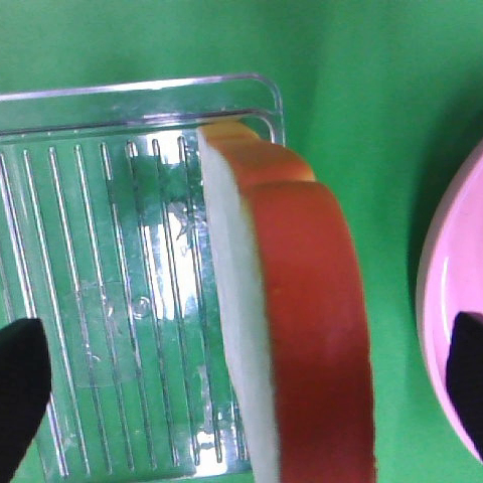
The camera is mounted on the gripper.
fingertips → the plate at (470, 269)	14.7 centimetres.
